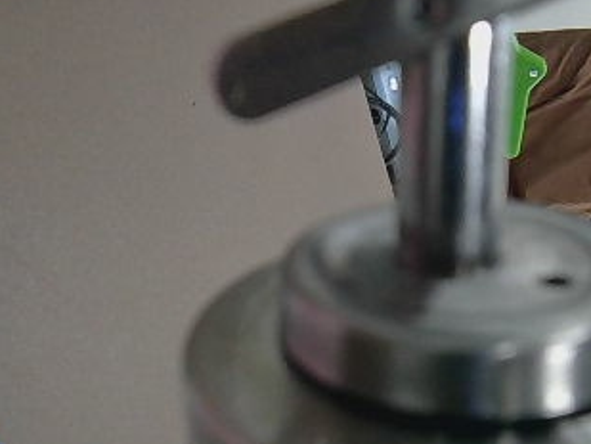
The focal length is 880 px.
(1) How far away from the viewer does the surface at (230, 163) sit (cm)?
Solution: I'd estimate 43.4 centimeters.
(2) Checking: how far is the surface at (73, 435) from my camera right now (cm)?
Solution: It's about 30.7 centimeters away.
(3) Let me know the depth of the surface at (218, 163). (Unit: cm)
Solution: Roughly 42.5 centimeters from the viewpoint.
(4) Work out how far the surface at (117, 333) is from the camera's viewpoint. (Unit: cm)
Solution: The surface at (117, 333) sits about 33.8 centimeters away.
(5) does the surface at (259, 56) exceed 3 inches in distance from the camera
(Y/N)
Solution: Y
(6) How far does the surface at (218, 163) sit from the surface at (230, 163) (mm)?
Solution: About 10 millimeters apart.
